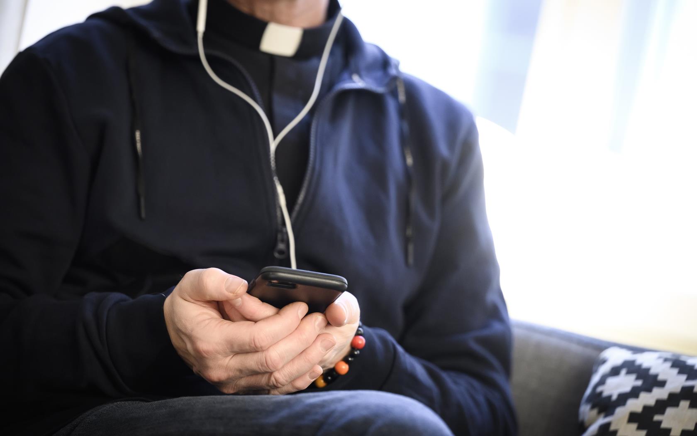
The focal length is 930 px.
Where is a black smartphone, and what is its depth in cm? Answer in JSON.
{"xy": [297, 287], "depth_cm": 70.1}
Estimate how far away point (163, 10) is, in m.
0.972
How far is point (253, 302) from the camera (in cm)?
72.3
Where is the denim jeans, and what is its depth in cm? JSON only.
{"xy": [265, 416], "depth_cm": 69.0}
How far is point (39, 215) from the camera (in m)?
0.850
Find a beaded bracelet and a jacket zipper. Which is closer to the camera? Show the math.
Beaded bracelet: at (344, 361), depth ≈ 83.7 cm
Jacket zipper: at (313, 140), depth ≈ 95.8 cm
Compare the depths: 83.7 < 95.8
Answer: beaded bracelet
